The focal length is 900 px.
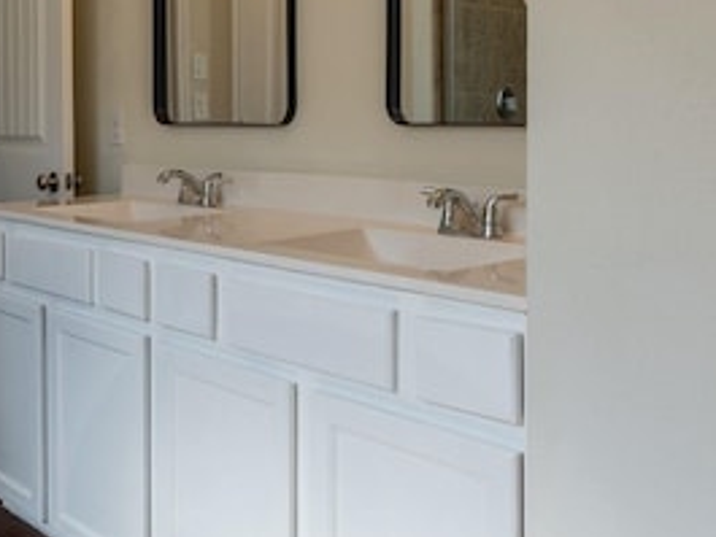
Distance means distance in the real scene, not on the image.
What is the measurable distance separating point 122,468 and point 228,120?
0.95m

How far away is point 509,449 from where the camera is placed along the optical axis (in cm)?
129

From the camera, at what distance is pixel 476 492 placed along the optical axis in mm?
1348

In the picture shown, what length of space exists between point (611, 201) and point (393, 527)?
69 centimetres

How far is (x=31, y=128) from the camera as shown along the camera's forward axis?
113 inches

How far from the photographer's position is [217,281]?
1.72 m

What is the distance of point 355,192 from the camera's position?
6.97ft

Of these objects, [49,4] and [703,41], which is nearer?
[703,41]

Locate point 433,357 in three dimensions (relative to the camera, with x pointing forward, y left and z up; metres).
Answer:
(1.36, -0.11, -0.12)

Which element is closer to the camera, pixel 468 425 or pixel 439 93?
pixel 468 425

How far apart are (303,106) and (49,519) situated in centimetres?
122

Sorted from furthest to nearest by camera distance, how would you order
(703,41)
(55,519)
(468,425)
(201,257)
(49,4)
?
(49,4)
(55,519)
(201,257)
(468,425)
(703,41)

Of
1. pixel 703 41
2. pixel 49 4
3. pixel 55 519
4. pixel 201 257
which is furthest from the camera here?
pixel 49 4

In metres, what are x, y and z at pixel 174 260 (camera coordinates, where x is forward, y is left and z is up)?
(1.80, 0.37, 0.02)

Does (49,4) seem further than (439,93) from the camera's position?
Yes

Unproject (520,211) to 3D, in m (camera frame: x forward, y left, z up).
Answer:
(1.80, -0.31, 0.12)

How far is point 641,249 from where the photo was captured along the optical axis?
3.37ft

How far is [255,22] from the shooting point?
7.52 feet

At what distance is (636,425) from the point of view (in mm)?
1068

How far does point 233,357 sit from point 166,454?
0.33m

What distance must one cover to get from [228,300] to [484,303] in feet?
1.96

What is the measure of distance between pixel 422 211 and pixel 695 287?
1027mm

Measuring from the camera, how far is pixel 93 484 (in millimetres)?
2126
